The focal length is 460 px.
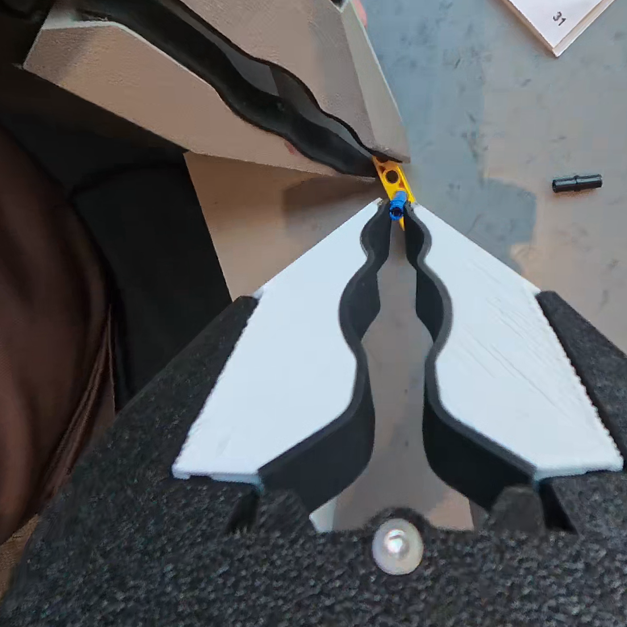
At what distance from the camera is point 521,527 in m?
0.06

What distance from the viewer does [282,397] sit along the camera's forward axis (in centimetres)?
7.9

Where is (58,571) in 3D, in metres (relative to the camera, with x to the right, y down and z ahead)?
(-0.027, 0.028, 0.064)

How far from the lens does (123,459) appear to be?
2.94 inches

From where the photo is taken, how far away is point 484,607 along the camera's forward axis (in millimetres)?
49

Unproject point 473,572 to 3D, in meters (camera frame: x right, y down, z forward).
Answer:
(0.018, 0.028, 0.051)

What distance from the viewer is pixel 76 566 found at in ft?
0.21

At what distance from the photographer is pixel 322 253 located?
11.0 cm

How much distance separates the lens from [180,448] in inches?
2.93

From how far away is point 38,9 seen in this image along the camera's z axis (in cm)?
10.7

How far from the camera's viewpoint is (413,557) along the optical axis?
54 millimetres
